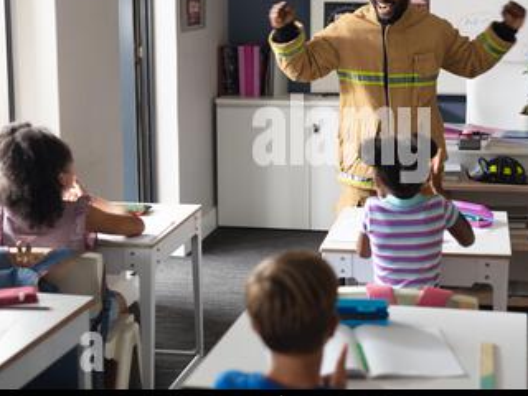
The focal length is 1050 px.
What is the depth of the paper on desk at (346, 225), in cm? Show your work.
Edges: (329, 229), (361, 229)
Real size: about 11.7 cm
Size in the image = 361 - 329 = 32 px
Depth = focal length * real size / size in the image = 1050 * 11.7 / 32 = 383.9 cm
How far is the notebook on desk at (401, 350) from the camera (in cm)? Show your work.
Edges: (322, 358), (457, 356)
Real size: about 30.7 cm
Size in the image = sqrt((457 - 322)^2 + (358 - 356)^2) = 135 px
Depth = focal length * real size / size in the image = 1050 * 30.7 / 135 = 238.8 cm
